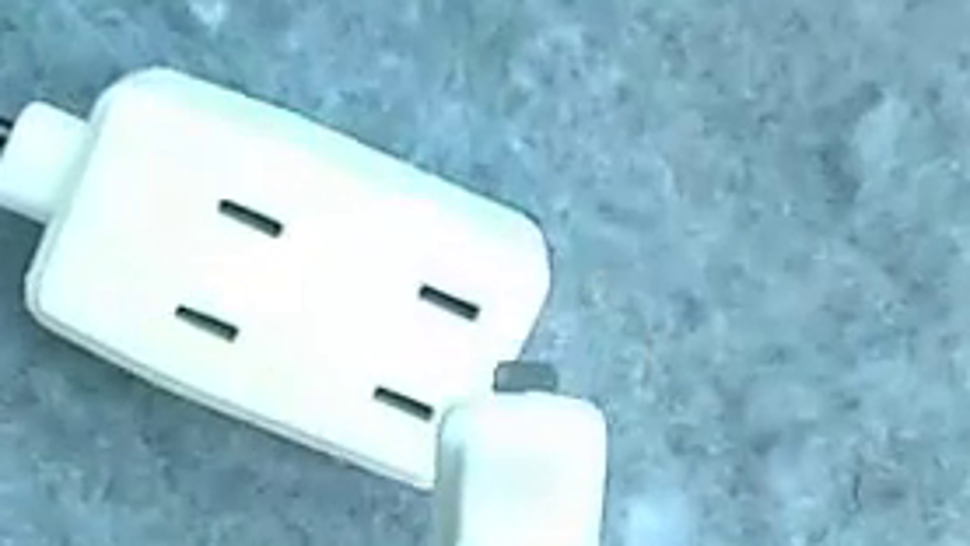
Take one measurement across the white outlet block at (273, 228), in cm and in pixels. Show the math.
True size ≈ 3.2 cm
Opposite edges: (198, 400), (317, 128)
Apparent size = √((317 − 198)² + (400 − 128)²) = 297 px
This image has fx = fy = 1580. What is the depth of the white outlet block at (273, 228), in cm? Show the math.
Depth = focal length × true size / apparent size = 1580 × 3.2 / 297 = 17.0 cm
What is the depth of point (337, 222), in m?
0.166
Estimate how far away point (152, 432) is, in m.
0.191
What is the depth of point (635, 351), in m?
0.189
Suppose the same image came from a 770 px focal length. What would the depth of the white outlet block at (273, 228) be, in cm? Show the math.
Depth = focal length × true size / apparent size = 770 × 3.2 / 297 = 8.3 cm
